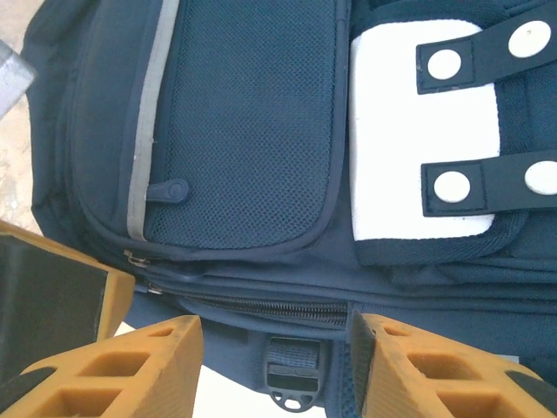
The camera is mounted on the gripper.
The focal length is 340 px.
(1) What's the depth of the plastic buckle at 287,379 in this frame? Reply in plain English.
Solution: Roughly 0.170 m.
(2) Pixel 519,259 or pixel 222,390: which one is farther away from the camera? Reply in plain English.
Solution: It's pixel 222,390.
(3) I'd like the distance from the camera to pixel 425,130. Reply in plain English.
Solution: The depth is 0.153 m.
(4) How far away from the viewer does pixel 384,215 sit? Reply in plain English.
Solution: It's about 0.152 m away.
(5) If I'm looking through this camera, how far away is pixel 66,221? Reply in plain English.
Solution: It's about 0.215 m away.
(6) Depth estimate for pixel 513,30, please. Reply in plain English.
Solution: About 0.142 m.
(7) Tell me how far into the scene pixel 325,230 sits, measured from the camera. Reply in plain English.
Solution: The depth is 0.161 m.
